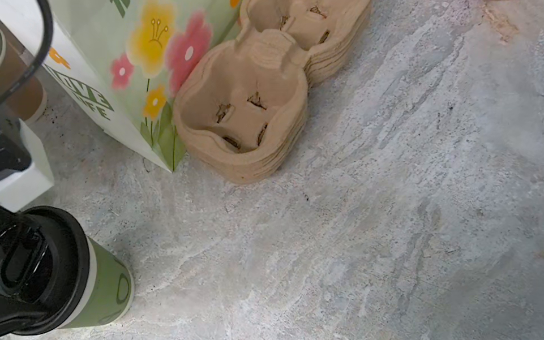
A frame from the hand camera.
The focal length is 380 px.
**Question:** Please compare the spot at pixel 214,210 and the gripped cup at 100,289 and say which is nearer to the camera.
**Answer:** the gripped cup at 100,289

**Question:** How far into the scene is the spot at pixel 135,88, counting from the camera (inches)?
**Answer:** 11.5 inches

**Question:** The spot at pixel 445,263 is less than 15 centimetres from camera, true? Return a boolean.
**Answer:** false

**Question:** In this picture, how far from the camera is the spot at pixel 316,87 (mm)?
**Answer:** 424 millimetres

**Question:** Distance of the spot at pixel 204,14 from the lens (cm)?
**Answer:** 33.9 centimetres

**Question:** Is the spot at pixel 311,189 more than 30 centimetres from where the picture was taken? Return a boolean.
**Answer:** true

